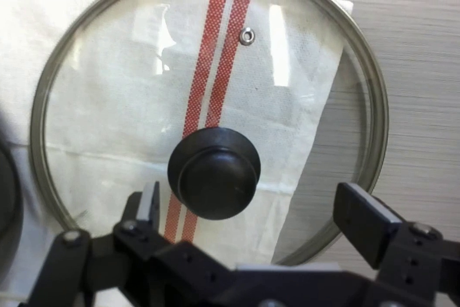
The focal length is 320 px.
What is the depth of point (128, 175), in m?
0.243
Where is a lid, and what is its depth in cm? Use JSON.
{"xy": [166, 68], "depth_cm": 21.5}
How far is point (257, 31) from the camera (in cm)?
20.7
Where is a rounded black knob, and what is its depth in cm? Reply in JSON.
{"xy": [214, 160], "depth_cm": 18.2}
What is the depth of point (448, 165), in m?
0.244
